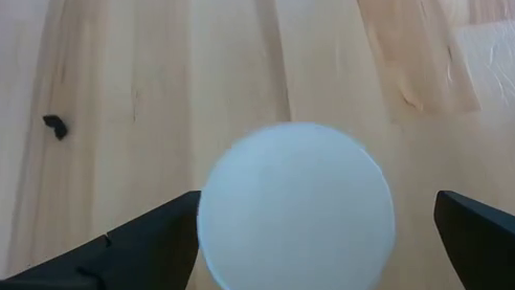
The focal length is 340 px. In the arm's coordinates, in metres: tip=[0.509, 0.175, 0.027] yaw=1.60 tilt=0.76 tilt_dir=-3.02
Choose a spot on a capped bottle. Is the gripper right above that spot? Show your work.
Capped bottle: pixel (295, 221)
Spot straight below the gripper: (328, 210)
Offset right in the image ≈ -0.008 m
Offset up in the image ≈ -0.009 m
Image right, in the arm's axes = (cos(yaw), sin(yaw)) = (cos(1.60), sin(1.60)) = (-0.029, 1.000)
Image up, in the arm's axes = (-sin(yaw), cos(yaw)) = (-1.000, -0.029)
Move = offset right × image right + offset up × image up = -0.008 × (-0.029, 1.000) + (-0.009) × (-1.000, -0.029) = (0.009, -0.008) m
Goal = tip + move = (0.509, 0.175) + (0.009, -0.008) = (0.518, 0.167) m
Distance to move = √(0.009² + (-0.008)²) = 0.012 m
Lined up (within 0.02 m)? 0.012 < 0.02, so yes
